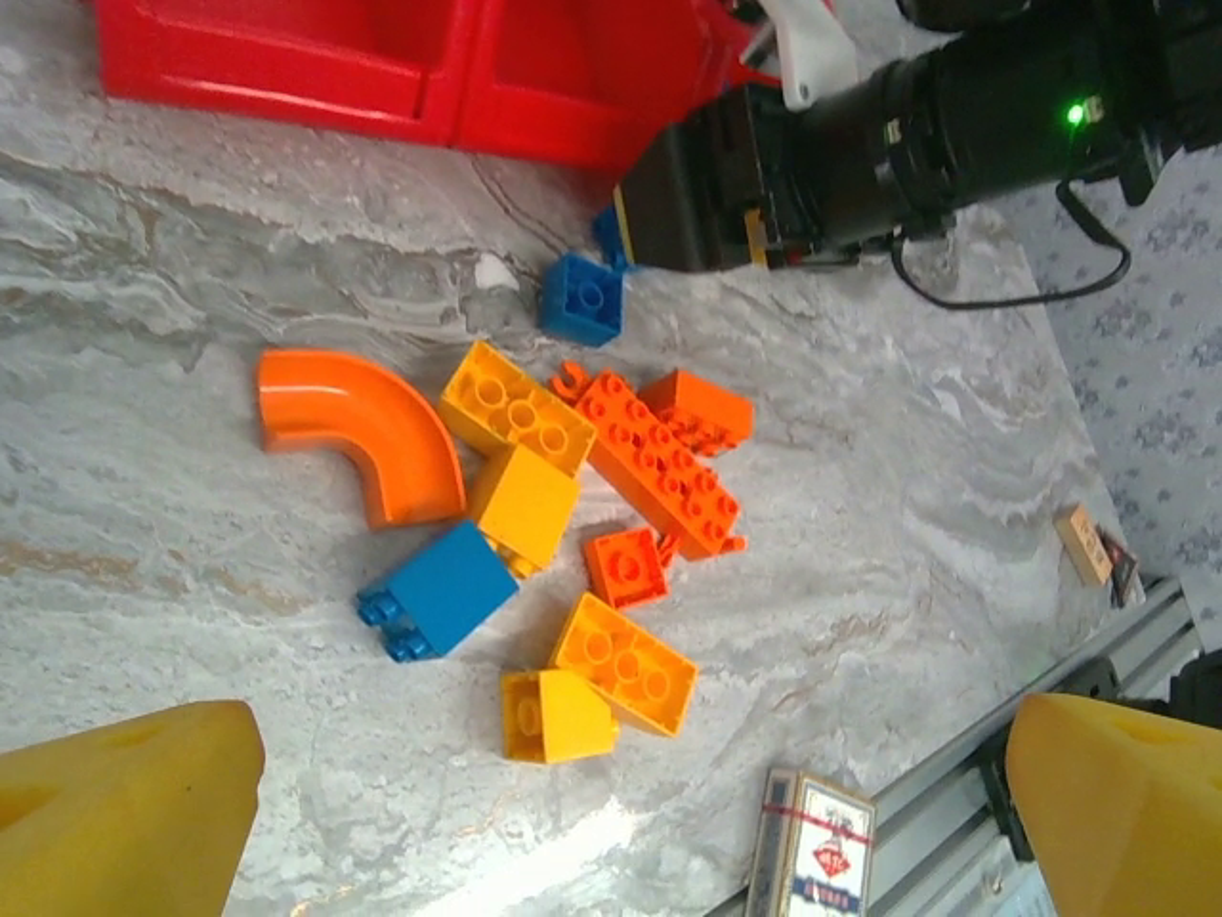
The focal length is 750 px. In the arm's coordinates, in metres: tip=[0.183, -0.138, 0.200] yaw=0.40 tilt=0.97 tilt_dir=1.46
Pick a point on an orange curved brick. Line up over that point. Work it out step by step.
Orange curved brick: at (325, 400)
Spot straight below the gripper: (287, 737)
Offset right in the image ≈ -0.008 m, after correcting for the viewing angle (in raw pixels, the point is right of the landing spot)
Offset up in the image ≈ 0.111 m
Image right, in the arm's axes = (cos(yaw), sin(yaw)) = (cos(0.40), sin(0.40)) = (0.921, 0.389)
Image up, in the arm's axes = (-sin(yaw), cos(yaw)) = (-0.389, 0.921)
Move = offset right × image right + offset up × image up = -0.008 × (0.921, 0.389) + 0.111 × (-0.389, 0.921) = (-0.051, 0.099) m
Goal = tip + move = (0.183, -0.138) + (-0.051, 0.099) = (0.132, -0.039) m
Length of the move = √((-0.051)² + 0.099²) = 0.111 m
Lined up to begin with (within 0.02 m)? 0.111 ≥ 0.02, so no
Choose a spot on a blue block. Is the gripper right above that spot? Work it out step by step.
Blue block: at (440, 597)
Spot straight below the gripper: (287, 737)
Offset right in the image ≈ 0.035 m
Offset up in the image ≈ 0.045 m
Image right, in the arm's axes = (cos(yaw), sin(yaw)) = (cos(0.40), sin(0.40)) = (0.921, 0.389)
Image up, in the arm's axes = (-sin(yaw), cos(yaw)) = (-0.389, 0.921)
Move = offset right × image right + offset up × image up = 0.035 × (0.921, 0.389) + 0.045 × (-0.389, 0.921) = (0.015, 0.055) m
Goal = tip + move = (0.183, -0.138) + (0.015, 0.055) = (0.198, -0.083) m
Length of the move = √(0.015² + 0.055²) = 0.057 m
Lined up (within 0.02 m)? 0.057 ≥ 0.02, so no
